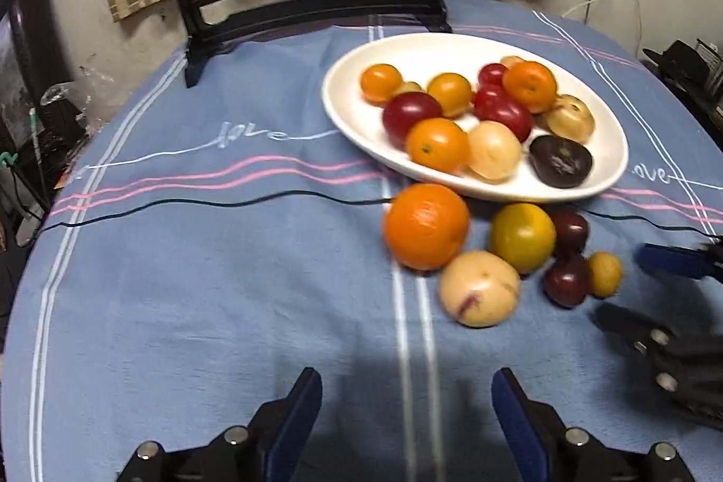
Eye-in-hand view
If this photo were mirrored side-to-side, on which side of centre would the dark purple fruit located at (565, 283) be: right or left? left
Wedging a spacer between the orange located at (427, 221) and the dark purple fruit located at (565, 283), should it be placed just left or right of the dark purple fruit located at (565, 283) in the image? left
